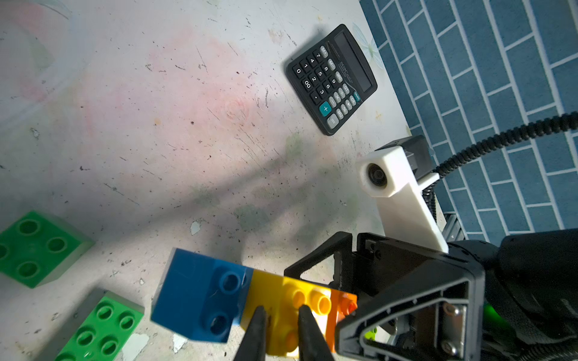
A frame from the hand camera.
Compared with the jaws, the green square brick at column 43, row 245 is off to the left.
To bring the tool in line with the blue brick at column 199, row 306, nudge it left.
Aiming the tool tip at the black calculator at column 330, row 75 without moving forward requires 0.08 m right and 0.10 m up.
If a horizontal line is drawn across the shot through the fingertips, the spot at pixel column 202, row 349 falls below it.
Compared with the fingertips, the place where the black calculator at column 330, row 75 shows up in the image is higher.
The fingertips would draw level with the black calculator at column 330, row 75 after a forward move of 0.31 m.
